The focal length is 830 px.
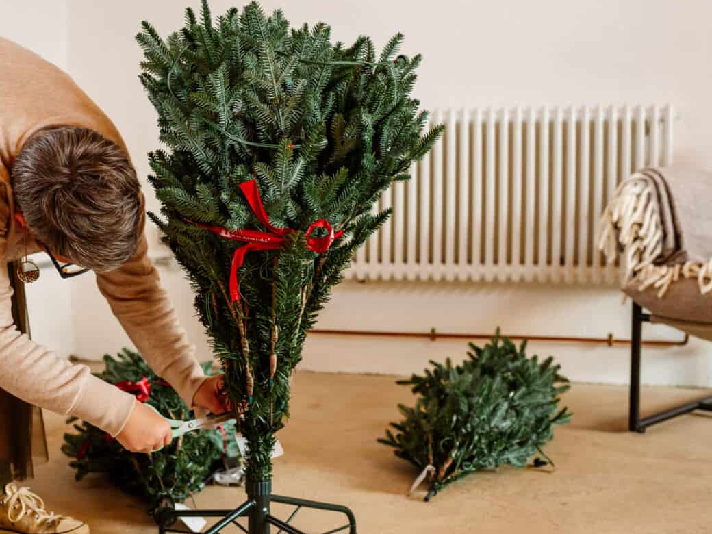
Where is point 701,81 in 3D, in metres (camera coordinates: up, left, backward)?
(0.69, -1.27, -3.11)

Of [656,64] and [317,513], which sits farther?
[656,64]

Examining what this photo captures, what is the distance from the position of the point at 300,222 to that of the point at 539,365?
4.30 ft

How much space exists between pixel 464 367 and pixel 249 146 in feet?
4.16

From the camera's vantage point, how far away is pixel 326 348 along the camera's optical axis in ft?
11.2

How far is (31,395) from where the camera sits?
1.27 metres

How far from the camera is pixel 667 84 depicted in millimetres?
3127

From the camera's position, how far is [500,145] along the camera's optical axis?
3.14 metres

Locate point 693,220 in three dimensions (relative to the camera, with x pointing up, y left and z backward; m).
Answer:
(0.14, -1.04, -2.59)

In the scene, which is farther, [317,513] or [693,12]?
[693,12]

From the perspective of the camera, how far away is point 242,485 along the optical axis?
2129 millimetres

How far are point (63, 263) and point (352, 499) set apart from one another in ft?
3.32

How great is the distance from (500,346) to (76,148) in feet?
5.67

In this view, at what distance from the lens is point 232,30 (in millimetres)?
1339

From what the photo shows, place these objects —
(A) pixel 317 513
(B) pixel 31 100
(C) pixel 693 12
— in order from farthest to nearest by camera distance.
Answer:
(C) pixel 693 12
(A) pixel 317 513
(B) pixel 31 100

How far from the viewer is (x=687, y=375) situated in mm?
3161

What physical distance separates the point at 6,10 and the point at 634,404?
103 inches

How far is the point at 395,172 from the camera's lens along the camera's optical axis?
1.43m

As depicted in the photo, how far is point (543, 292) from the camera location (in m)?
3.24

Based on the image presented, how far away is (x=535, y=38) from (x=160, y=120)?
7.17 ft

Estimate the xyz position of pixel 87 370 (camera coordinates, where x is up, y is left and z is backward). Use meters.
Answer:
(-0.17, 0.43, -1.32)

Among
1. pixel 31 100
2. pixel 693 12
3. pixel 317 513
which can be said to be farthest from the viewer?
pixel 693 12

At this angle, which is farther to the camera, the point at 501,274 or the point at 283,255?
the point at 501,274
